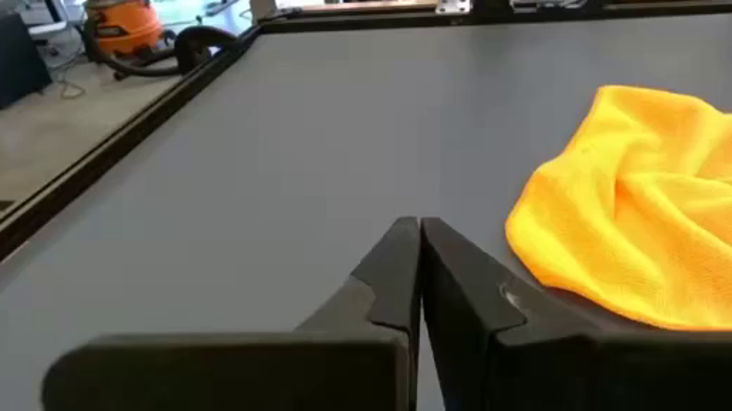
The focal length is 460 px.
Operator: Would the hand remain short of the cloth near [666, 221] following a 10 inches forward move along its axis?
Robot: No
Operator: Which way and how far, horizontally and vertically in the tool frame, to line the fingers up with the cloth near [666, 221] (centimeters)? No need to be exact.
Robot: Right by 16 centimeters and down by 7 centimeters
